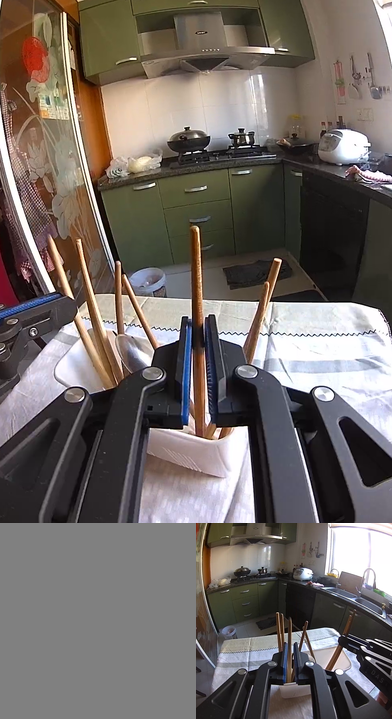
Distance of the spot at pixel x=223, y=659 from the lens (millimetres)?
281 millimetres
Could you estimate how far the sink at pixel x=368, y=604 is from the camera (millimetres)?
882 millimetres
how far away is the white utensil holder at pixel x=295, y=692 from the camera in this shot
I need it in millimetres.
165 millimetres
